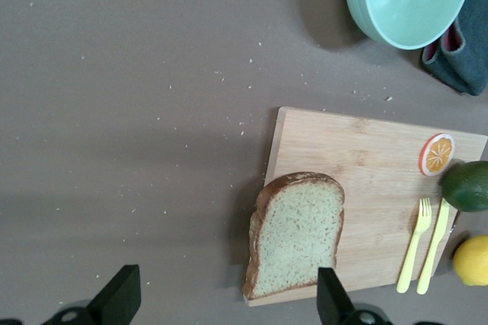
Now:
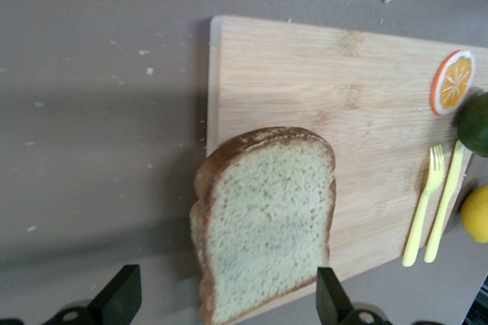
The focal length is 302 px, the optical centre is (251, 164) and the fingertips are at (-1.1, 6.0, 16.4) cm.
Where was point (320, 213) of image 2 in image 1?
[331, 231]
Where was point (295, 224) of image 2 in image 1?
[314, 236]
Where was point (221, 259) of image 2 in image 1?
[265, 249]
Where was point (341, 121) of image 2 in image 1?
[351, 173]
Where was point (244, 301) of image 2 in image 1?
[274, 283]
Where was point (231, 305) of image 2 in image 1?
[266, 284]
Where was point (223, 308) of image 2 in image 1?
[261, 285]
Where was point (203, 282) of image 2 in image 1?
[250, 265]
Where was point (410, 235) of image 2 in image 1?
[404, 266]
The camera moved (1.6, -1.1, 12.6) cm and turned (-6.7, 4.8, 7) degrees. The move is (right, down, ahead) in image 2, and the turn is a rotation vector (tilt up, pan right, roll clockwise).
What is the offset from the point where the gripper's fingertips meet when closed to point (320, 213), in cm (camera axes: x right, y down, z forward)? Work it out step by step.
In image 1: (331, 231)
Lens distortion: small
Without the rotation = (331, 231) rotated by (6.7, -4.8, -7) degrees = (309, 186)
Shift in y = 186 − 213 = -27 px
Pixels from centre = 186 − 164 = 22 px
Depth = (focal length × move down − pixels from centre × move ahead) / shift = (302 × (-1.1) − 22 × 12.6) / (-27) = (-332.2 − 277.2) / (-27) = -609.4 / (-27) = 22.6 cm
Right of the camera = (x − centre x) × depth / focal length = (320 − 251) × 22.6 / 302 = 5.2 cm
Down from the camera = (y − centre y) × depth / focal length = (213 − 164) × 22.6 / 302 = 3.7 cm
Offset = (right, down, depth) − fingertips = (5.2, 3.7, 22.6) − (-1.1, 6.0, 16.4) = (6.3, -2.3, 6.2) cm
Between the fingers? no
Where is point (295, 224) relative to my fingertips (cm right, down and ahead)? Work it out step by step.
In image 1: (314, 236)
Lens distortion: small
Without the rotation = (314, 236) rotated by (6.7, -4.8, -7) degrees = (293, 192)
Shift in y = 192 − 224 = -32 px
Pixels from centre = 192 − 164 = 28 px
Depth = (focal length × move down − pixels from centre × move ahead) / shift = (302 × (-1.1) − 28 × 12.6) / (-32) = (-332.2 − 352.8) / (-32) = -685 / (-32) = 21.4 cm
Right of the camera = (x − centre x) × depth / focal length = (295 − 251) × 21.4 / 302 = 3.1 cm
Down from the camera = (y − centre y) × depth / focal length = (224 − 164) × 21.4 / 302 = 4.3 cm
Offset = (right, down, depth) − fingertips = (3.1, 4.3, 21.4) − (-1.1, 6.0, 16.4) = (4.2, -1.7, 5.0) cm
Between the fingers? no
